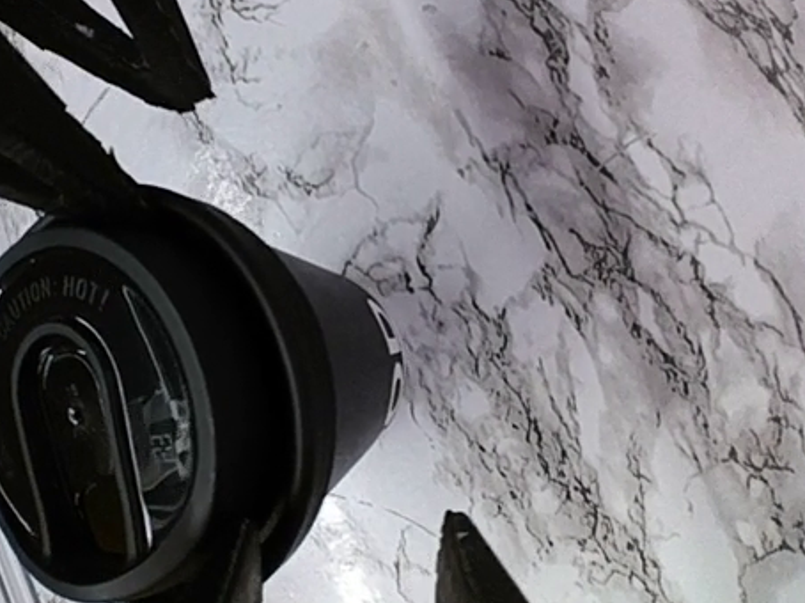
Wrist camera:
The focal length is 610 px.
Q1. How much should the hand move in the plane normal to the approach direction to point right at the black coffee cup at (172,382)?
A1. 2.8 cm to the left / 2.6 cm up

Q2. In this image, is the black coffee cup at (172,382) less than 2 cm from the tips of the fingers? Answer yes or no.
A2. No

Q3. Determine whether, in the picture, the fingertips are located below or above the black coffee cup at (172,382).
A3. Below

